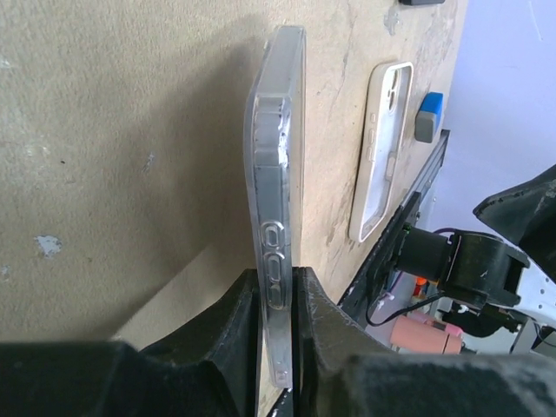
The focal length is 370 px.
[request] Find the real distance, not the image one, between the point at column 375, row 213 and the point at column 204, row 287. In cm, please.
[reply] 25.1 centimetres
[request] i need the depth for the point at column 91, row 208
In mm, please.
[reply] 108 millimetres
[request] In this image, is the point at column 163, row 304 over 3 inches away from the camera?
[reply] yep
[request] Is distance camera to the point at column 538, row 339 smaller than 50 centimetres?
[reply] nope
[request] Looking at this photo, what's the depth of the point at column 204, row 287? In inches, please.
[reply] 6.6 inches
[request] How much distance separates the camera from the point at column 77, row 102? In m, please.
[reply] 0.096 metres
